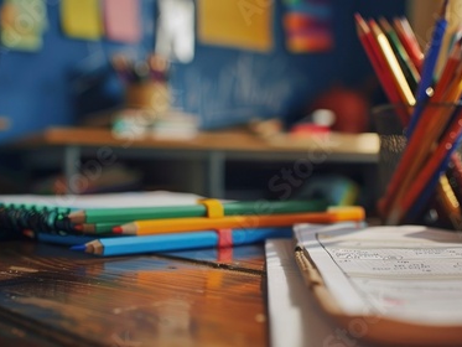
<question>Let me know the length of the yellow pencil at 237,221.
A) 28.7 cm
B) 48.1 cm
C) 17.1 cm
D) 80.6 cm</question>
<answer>C)</answer>
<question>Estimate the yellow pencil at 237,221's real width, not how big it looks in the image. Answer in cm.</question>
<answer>0.8 cm.</answer>
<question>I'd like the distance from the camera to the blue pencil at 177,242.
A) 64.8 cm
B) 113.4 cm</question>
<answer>A)</answer>
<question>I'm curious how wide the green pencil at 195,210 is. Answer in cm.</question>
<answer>0.7 cm.</answer>
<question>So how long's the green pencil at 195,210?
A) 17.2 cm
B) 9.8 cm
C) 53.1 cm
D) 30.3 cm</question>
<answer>A)</answer>
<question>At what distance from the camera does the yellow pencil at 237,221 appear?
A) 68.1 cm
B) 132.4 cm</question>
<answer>A)</answer>
